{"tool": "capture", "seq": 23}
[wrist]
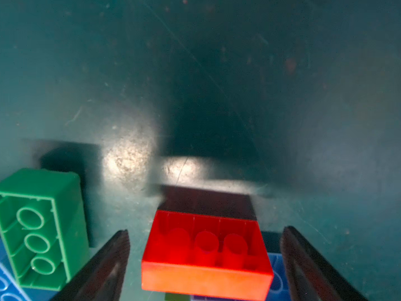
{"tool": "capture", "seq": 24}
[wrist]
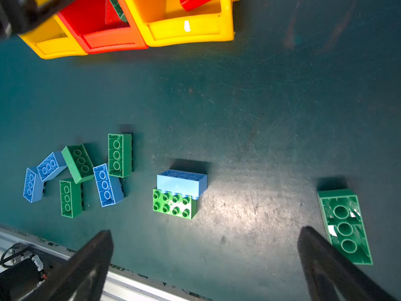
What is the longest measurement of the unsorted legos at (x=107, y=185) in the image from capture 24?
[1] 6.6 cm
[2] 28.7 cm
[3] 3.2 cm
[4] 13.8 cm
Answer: [1] 6.6 cm
